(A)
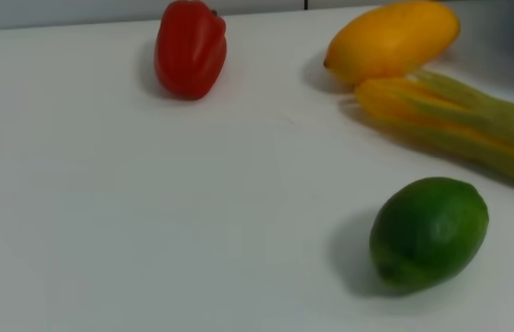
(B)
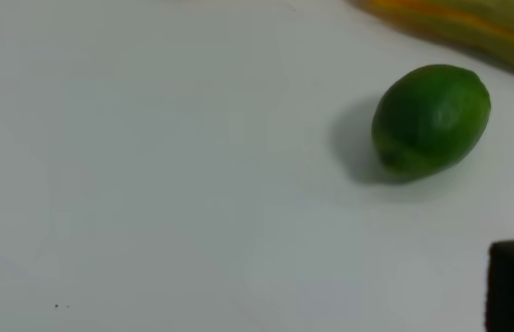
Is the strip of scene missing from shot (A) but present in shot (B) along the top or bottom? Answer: bottom
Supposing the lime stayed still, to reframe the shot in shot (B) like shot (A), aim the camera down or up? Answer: up
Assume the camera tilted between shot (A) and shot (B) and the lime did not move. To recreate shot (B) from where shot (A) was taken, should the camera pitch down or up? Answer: down
